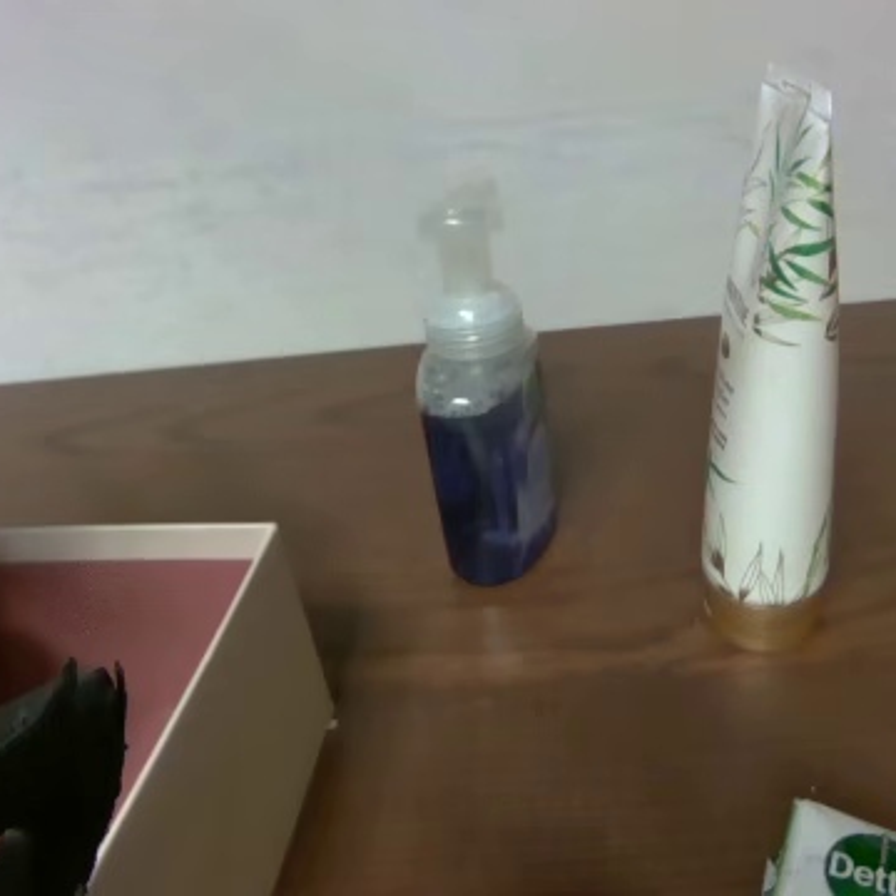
What depth does the camera see the small green-and-white Dettol packet at in m?
About 0.216 m.
The bottle at pixel [481, 394] closer than 0.5 m to the fingertips?
Yes.
Estimate the vertical offset, in the gripper's own frame, from the end-effector axis to the small green-and-white Dettol packet. I need it in m.
0.120 m down.
Left of the end effector or right of it, where's the small green-and-white Dettol packet?
Right.
